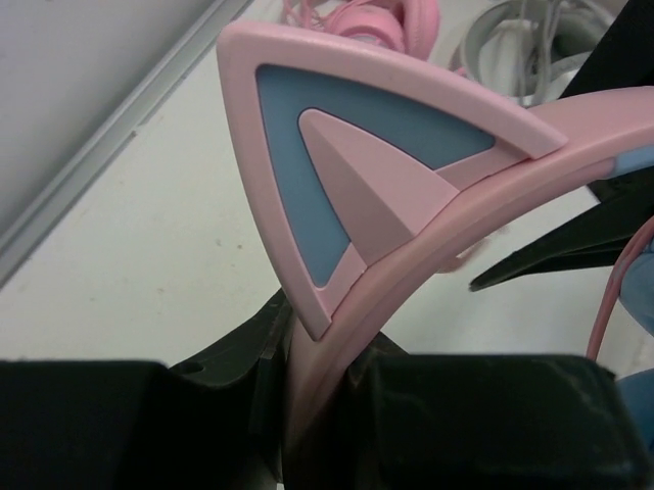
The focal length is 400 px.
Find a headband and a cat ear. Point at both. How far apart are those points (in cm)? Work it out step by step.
Headband: at (409, 255), depth ≈ 6.5 cm
Cat ear: at (327, 162), depth ≈ 6.1 cm
Gap in the image plane ≈ 1.9 cm
Depth gap = 6.5 − 6.1 = 0.4 cm
Distance = √(gap in the image plane² + depth gap²) = √(1.9² + 0.4²) = 1.9 cm
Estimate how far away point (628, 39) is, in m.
0.134
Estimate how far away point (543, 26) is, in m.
0.518
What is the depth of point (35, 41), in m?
0.433
